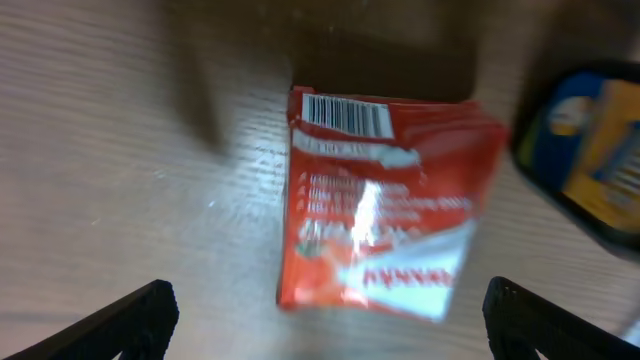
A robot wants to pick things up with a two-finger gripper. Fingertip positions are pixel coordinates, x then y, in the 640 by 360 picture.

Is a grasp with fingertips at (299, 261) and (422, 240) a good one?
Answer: No

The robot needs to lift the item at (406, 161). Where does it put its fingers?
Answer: [[259, 100], [497, 146]]

